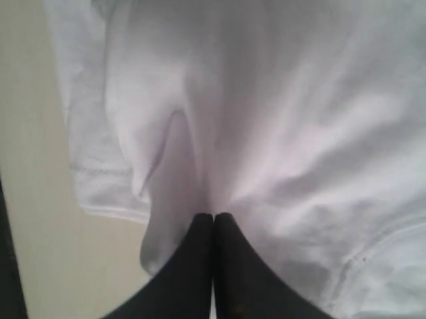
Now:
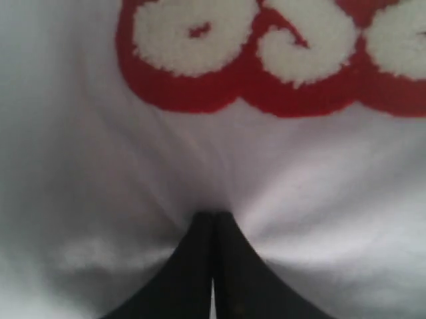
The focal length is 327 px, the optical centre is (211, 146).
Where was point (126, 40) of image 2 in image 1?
out of view
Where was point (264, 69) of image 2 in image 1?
out of view
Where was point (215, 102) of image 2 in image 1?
out of view
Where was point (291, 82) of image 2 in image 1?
out of view
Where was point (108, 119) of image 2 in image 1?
out of view
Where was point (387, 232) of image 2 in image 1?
out of view
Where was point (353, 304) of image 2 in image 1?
out of view
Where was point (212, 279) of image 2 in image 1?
on the gripper
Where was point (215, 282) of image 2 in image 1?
on the gripper
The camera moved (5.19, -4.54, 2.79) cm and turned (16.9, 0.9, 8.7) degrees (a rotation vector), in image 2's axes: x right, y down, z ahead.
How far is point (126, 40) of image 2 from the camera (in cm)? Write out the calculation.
In image 1: out of view, so can't triangulate
Depth: about 10.8 cm
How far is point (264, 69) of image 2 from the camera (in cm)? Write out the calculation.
In image 1: out of view, so can't triangulate
Depth: about 10.9 cm
